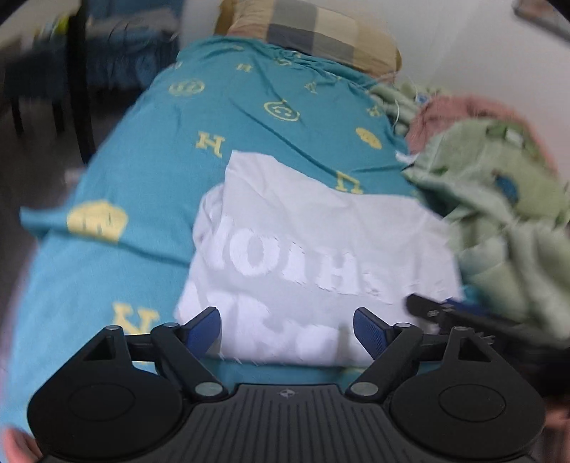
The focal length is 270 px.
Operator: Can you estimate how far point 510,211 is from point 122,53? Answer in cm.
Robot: I'd say 119.7 centimetres.
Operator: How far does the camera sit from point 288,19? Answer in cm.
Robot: That's 71.8 centimetres.
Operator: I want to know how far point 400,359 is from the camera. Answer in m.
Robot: Maybe 0.074 metres.
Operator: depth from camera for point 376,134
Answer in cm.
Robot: 56.7 centimetres, roughly.
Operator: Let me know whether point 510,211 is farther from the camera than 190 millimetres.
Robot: Yes
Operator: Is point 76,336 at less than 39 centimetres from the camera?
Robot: Yes
